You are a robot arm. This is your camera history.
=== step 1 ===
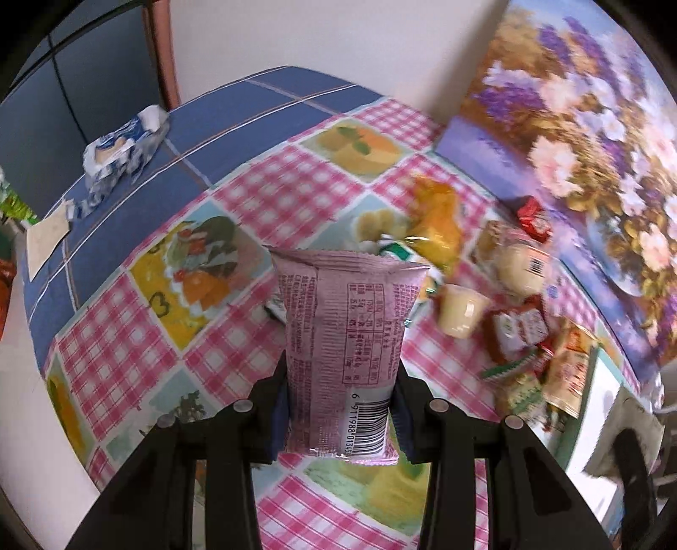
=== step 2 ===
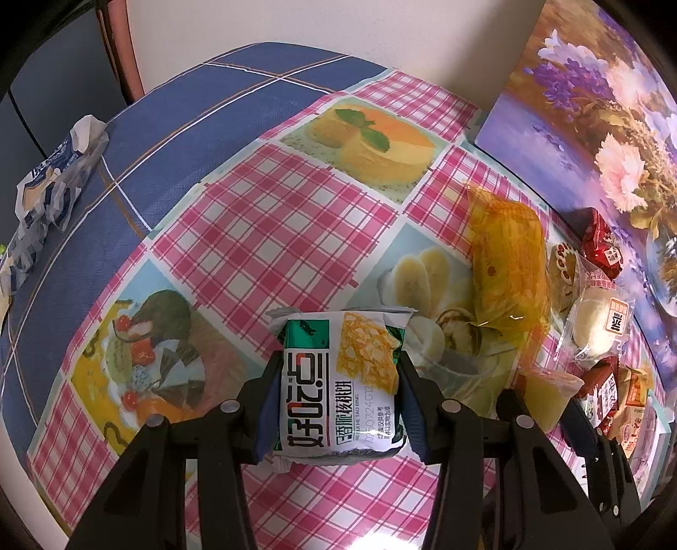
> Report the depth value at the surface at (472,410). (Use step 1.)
18.4 cm.
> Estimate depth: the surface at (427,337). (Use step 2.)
13.8 cm.
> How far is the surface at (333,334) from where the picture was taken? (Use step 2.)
10.4 cm.
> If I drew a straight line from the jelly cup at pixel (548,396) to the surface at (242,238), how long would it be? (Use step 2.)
20.2 cm.
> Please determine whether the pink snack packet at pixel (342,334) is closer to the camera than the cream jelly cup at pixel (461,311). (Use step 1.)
Yes.
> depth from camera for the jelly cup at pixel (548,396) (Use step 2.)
9.8 cm.
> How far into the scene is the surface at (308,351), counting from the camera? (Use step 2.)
10.2 cm.
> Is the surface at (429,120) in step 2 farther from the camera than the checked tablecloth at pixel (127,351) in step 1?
Yes.
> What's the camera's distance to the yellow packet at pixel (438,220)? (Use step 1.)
20.6 cm.
